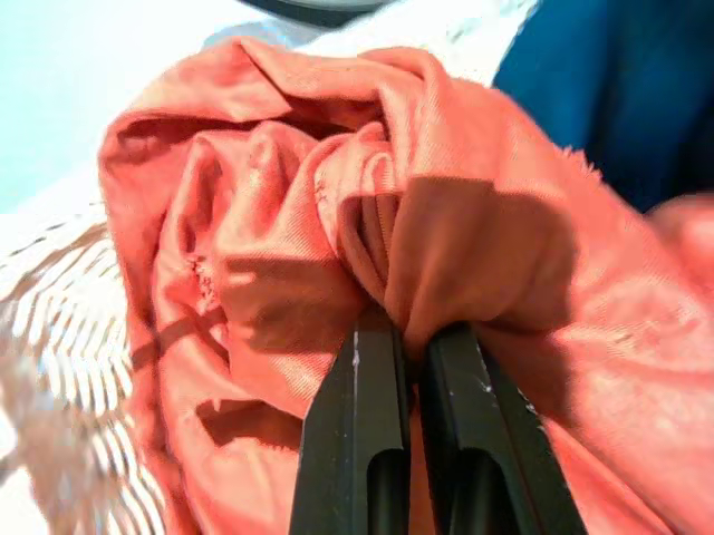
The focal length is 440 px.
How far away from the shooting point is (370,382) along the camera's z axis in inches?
3.16

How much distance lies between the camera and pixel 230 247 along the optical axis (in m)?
0.097

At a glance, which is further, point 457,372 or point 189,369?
point 189,369

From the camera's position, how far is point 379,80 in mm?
96

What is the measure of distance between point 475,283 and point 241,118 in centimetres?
7.3

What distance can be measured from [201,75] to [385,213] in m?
0.068

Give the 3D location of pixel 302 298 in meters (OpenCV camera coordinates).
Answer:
(-0.011, 0.006, 0.098)

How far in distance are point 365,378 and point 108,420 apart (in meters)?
0.099

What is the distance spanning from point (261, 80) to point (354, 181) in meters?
0.045

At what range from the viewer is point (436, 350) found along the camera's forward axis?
91mm

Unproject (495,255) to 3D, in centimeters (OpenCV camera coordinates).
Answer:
(2.9, -0.3, 9.0)

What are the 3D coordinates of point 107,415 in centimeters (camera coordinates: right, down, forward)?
(-7.7, 4.5, 13.5)

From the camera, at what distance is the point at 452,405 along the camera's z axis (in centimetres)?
7.7

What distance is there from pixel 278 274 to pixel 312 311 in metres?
0.012

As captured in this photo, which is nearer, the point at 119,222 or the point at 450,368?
the point at 450,368

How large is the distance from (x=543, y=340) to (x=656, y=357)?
2.2 cm

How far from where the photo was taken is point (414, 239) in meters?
0.087

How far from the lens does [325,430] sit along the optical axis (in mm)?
73

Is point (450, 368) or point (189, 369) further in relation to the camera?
point (189, 369)

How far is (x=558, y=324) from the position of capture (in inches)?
3.82

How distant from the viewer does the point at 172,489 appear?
122 millimetres
